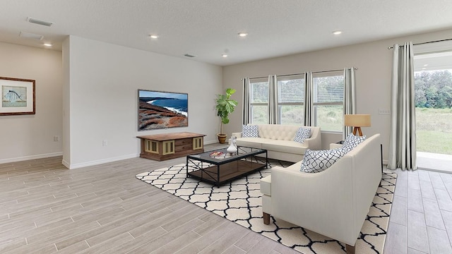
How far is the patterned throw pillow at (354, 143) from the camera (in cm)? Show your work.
Opposite edges: (342, 151), (364, 135)
Real span ≈ 33.9 cm
Span in pixels = √((364 - 342)² + (151 - 135)²) = 27 px
Focal length ≈ 230 px
Depth = focal length × real span / span in pixels = 230 × 33.9 / 27 = 288.8 cm
